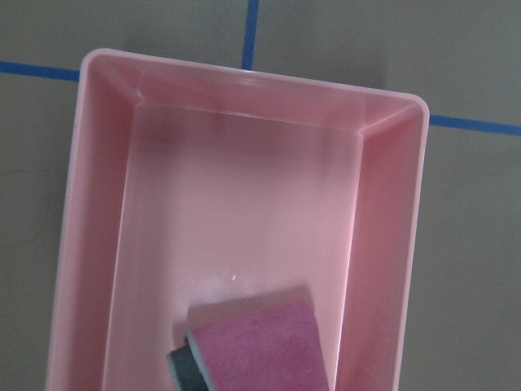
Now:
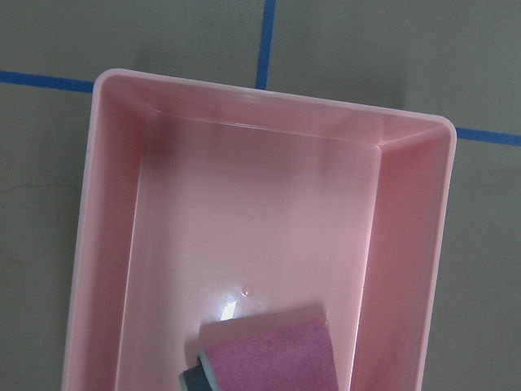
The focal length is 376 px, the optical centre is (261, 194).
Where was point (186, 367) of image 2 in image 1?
[174, 348]
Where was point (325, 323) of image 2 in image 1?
[311, 306]
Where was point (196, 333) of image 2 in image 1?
[184, 315]
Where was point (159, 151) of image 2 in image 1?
[148, 137]
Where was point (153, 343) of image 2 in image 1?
[142, 326]
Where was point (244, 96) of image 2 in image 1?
[226, 77]
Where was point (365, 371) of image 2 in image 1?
[350, 352]
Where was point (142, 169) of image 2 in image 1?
[131, 155]
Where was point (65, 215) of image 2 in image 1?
[56, 200]
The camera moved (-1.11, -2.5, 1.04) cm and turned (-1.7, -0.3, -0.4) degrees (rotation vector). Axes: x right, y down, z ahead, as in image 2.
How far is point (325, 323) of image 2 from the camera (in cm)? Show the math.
Match in image 1: (311, 306)
Lens distortion: small
Without the rotation = (311, 306) rotated by (1.7, 0.3, 0.4) degrees = (312, 294)
Disparity in y = 294 - 323 = -29 px
Pixels from centre = 294 - 194 = 100 px
Depth = (focal length * move down - pixels from centre * move ahead) / disparity = (376 * (-2.5) - 100 * 1.04) / (-29) = (-940 - 104) / (-29) = -1044 / (-29) = 36.0 cm
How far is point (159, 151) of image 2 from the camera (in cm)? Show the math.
Match in image 1: (148, 137)
Lens distortion: small
Without the rotation = (148, 137) rotated by (1.7, 0.3, 0.4) degrees = (150, 125)
Disparity in y = 125 - 151 = -26 px
Pixels from centre = 125 - 194 = -69 px
Depth = (focal length * move down - pixels from centre * move ahead) / disparity = (376 * (-2.5) - (-69) * 1.04) / (-26) = (-940 - (-71.76)) / (-26) = -868.24 / (-26) = 33.4 cm
